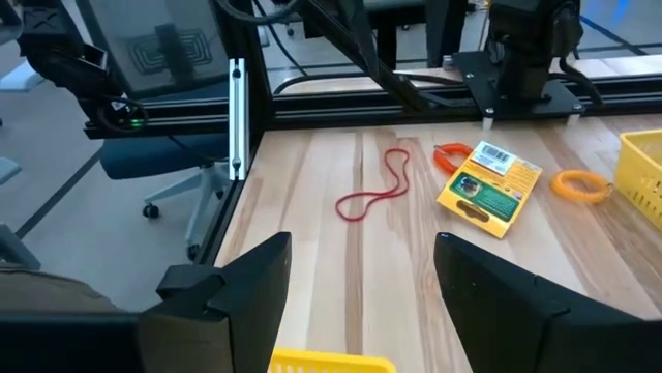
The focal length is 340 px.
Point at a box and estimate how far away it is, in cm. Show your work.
Position in the image: (488, 188)
Edges: (458, 168), (522, 205)
Size in the image = √((522 − 458)² + (205 − 168)²) = 74 px
True size ≈ 7.1 cm
Depth = focal length × true size / size in the image = 340 × 7.1 / 74 = 32.6 cm
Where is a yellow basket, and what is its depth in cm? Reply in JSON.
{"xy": [637, 180], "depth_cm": 31.0}
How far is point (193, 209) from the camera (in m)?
1.461
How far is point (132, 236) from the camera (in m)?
1.509
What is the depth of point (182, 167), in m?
1.136
